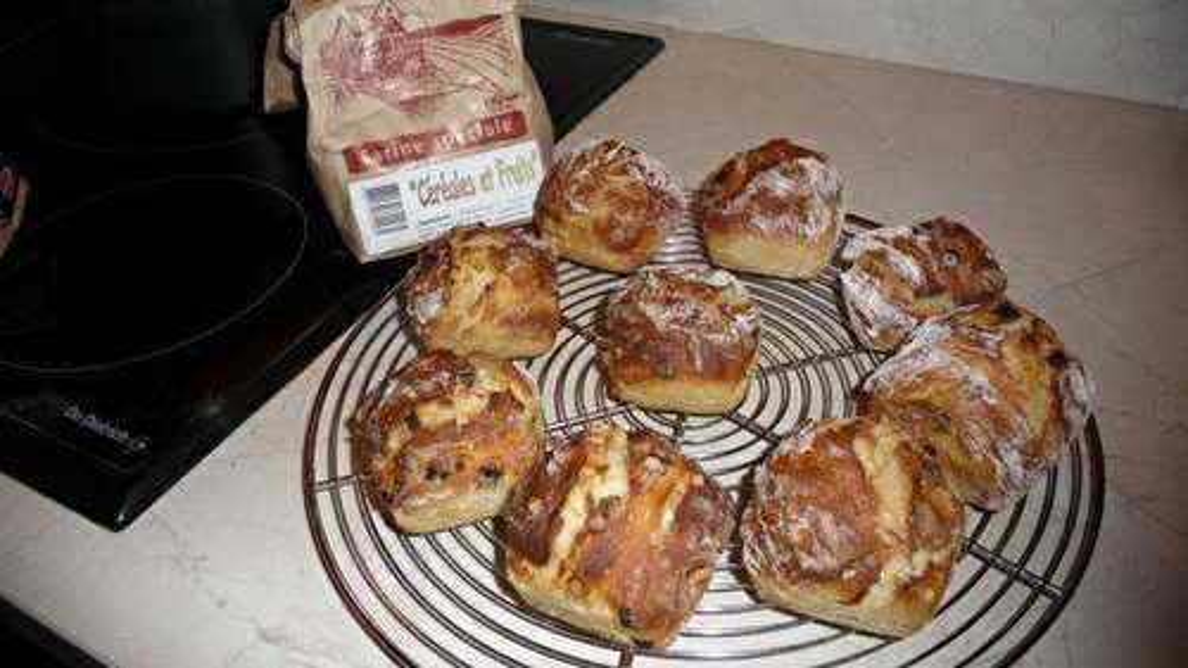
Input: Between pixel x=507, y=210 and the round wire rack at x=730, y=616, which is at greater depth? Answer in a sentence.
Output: Depth comparison of pixel x=507, y=210 and the round wire rack at x=730, y=616: the farther is pixel x=507, y=210.
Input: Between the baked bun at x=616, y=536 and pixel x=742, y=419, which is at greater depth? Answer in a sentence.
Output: Depth comparison of the baked bun at x=616, y=536 and pixel x=742, y=419: the farther is pixel x=742, y=419.
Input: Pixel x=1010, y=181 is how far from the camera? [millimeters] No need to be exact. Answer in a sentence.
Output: The range from the camera to pixel x=1010, y=181 is 659 mm.
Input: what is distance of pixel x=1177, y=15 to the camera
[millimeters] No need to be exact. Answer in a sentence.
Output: Looking through the camera, pixel x=1177, y=15 is about 634 mm away.
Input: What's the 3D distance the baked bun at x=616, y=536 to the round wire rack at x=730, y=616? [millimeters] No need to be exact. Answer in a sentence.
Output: A string stretched from the baked bun at x=616, y=536 to the round wire rack at x=730, y=616 would measure 65 mm.
